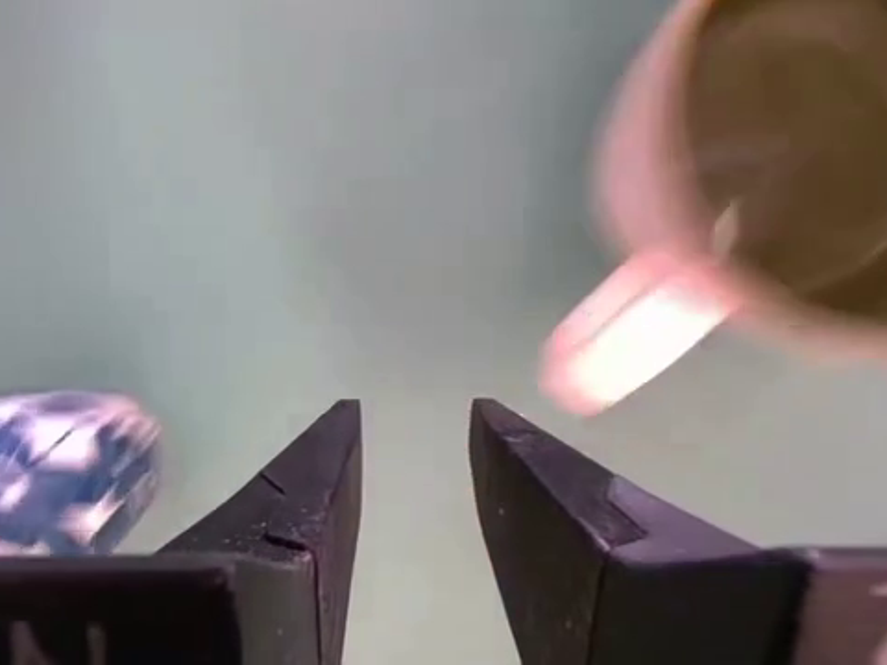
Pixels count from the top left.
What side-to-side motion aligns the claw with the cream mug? right by 11.5 centimetres
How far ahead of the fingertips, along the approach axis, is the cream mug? 8.9 centimetres
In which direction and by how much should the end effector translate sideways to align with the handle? right by 6.1 centimetres
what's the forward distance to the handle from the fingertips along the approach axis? 7.0 centimetres
